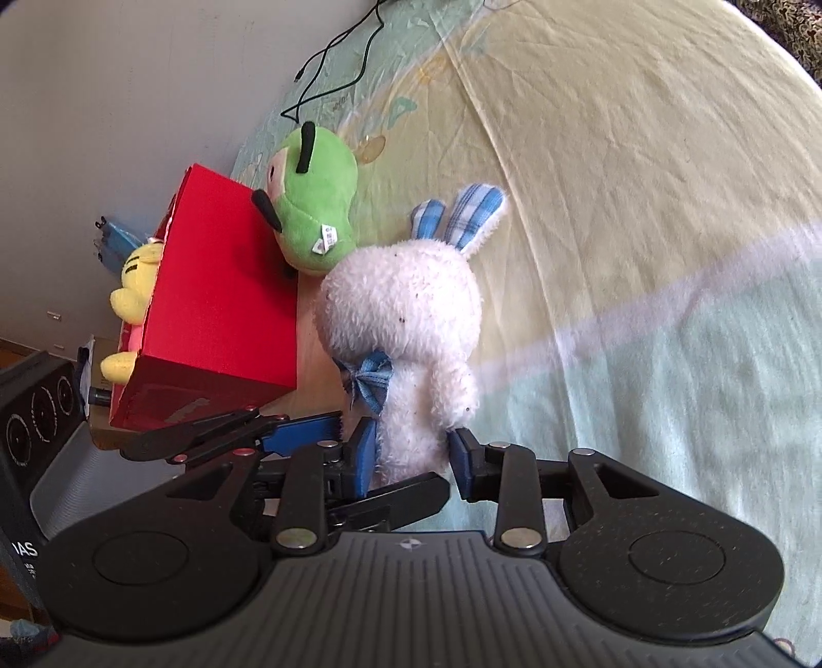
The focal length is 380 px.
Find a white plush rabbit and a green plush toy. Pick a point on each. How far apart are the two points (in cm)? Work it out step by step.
White plush rabbit: at (398, 314), depth ≈ 13.3 cm
Green plush toy: at (309, 191), depth ≈ 25.4 cm
Difference in the image plane ≈ 11.7 cm
Depth difference = 25.4 − 13.3 = 12.1 cm
Total distance = √(difference in the image plane² + depth difference²) = √(11.7² + 12.1²) = 16.8 cm
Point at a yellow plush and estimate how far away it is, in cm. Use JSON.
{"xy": [129, 300], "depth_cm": 28.2}
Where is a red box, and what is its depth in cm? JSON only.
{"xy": [218, 337], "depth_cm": 25.7}
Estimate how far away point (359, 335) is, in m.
0.138
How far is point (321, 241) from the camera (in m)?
0.248
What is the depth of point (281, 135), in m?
0.523
